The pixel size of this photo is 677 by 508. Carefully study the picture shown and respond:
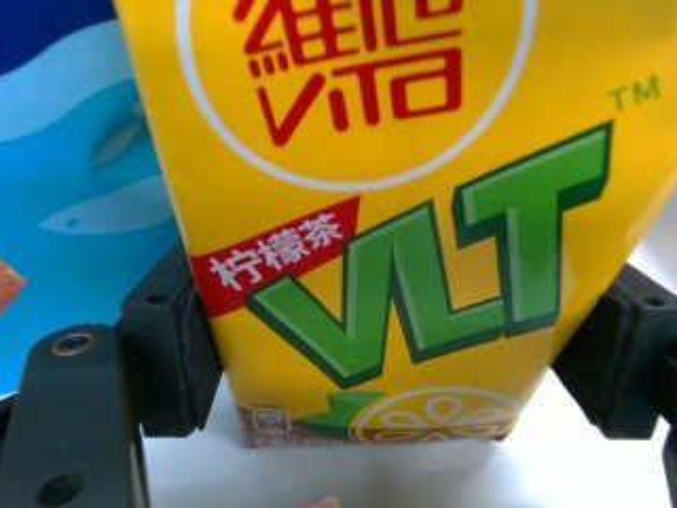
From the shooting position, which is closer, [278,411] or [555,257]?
[555,257]

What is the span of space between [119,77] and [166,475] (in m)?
0.088

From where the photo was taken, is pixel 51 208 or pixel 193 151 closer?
pixel 193 151

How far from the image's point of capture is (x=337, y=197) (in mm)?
55

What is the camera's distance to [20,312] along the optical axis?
0.105 meters

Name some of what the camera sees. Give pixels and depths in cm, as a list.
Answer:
- yellow lemon tea carton (411, 212): 5.6 cm

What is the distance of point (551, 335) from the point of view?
74 mm

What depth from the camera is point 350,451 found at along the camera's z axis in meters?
0.112

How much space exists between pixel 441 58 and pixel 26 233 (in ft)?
0.284

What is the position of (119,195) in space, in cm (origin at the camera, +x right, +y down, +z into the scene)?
(-4.5, -1.2, 9.5)

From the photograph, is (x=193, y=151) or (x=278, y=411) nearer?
(x=193, y=151)

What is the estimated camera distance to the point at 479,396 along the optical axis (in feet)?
0.276

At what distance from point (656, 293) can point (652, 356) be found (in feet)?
0.033

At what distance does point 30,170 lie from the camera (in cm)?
8.3

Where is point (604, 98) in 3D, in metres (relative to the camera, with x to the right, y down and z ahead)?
(0.028, -0.016, 0.047)

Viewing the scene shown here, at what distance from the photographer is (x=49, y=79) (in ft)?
0.249

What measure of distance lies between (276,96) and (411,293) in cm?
3.3

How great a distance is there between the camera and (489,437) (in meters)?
0.110
